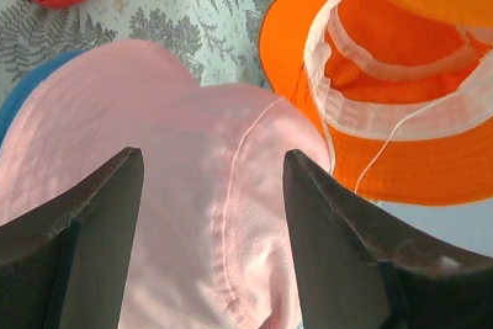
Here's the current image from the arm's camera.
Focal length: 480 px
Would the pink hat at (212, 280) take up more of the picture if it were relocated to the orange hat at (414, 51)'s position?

No.

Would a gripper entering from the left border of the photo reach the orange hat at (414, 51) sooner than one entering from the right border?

No.

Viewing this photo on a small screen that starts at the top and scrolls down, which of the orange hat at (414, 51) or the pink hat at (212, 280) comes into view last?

The pink hat.

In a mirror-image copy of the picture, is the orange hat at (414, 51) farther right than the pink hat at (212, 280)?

No.

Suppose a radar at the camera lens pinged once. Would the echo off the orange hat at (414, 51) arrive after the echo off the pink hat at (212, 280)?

Yes.

